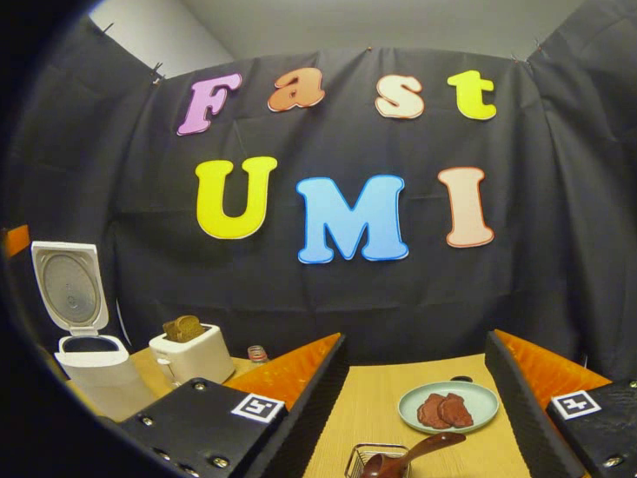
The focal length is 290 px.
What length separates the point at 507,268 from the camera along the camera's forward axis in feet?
2.431

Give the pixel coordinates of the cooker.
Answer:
(96, 370)

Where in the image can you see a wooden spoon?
(440, 442)

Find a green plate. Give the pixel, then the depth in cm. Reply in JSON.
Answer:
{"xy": [448, 407], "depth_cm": 40.0}

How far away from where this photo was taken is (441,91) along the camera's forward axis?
2.955ft

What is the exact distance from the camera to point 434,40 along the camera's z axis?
6.061ft

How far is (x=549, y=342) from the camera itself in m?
0.553

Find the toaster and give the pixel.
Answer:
(190, 353)

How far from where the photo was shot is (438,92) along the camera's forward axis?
903mm

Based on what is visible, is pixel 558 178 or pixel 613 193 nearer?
pixel 613 193

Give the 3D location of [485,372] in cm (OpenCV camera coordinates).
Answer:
(35.8, 37.8, 51.1)

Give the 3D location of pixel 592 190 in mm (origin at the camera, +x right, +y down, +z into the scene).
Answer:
(763, -149, 502)

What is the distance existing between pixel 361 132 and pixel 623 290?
3.324 feet

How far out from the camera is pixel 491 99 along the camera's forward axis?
853 mm

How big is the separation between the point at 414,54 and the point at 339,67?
1.212ft

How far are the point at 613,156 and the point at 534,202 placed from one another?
0.330m

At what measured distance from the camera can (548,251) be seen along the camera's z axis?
0.630 metres

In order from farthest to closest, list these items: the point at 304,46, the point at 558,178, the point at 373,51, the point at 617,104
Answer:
the point at 304,46 > the point at 373,51 > the point at 558,178 > the point at 617,104

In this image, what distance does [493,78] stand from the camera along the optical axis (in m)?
0.863

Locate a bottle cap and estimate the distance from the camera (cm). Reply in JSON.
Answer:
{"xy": [257, 353], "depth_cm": 44.7}

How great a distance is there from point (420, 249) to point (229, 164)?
75.1 centimetres
